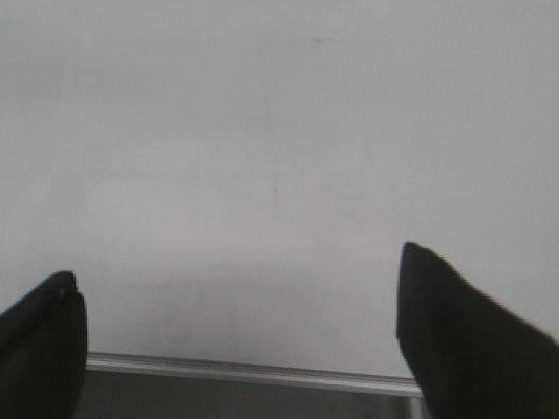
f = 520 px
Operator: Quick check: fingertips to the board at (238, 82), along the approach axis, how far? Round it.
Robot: Around 0.18 m forward.
